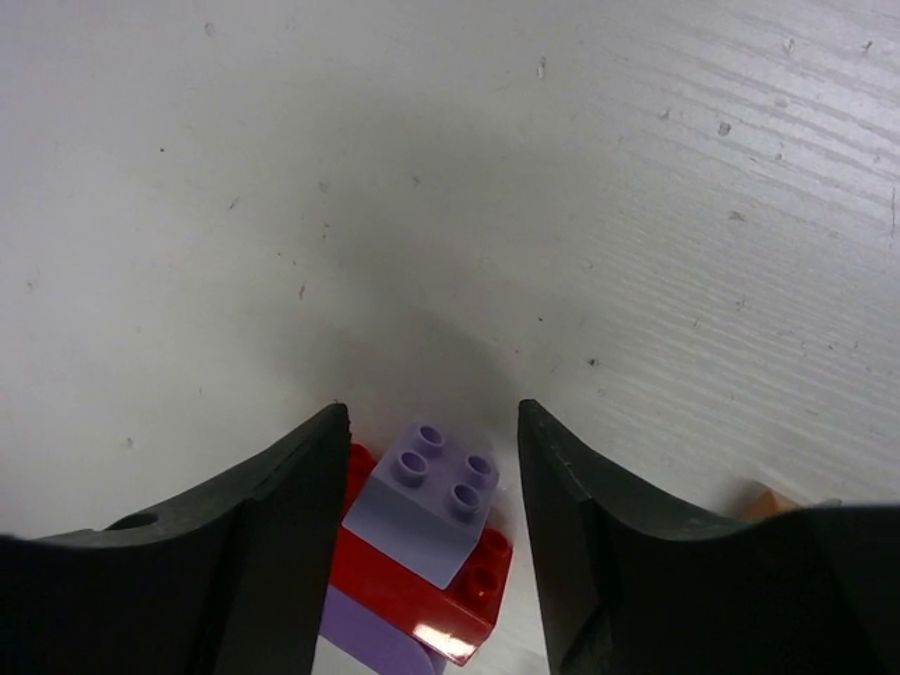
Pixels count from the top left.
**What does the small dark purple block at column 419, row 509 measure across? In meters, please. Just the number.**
0.031

